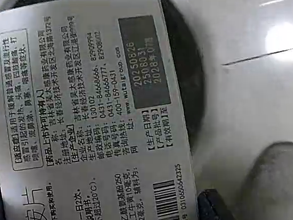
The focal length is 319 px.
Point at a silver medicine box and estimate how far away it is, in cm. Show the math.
Position in the image: (99, 162)
Edge pixels: (1, 189), (191, 159)
Span in pixels = sqrt((191 - 1)**2 + (189 - 159)**2) = 192 px
Actual span ~ 7.0 cm
Depth = focal length * actual span / span in pixels = 319 * 7.0 / 192 = 11.6 cm
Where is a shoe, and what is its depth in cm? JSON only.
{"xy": [283, 183], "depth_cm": 41.4}
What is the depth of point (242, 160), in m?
0.475
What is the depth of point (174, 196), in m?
0.110
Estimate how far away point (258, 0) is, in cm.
41.2
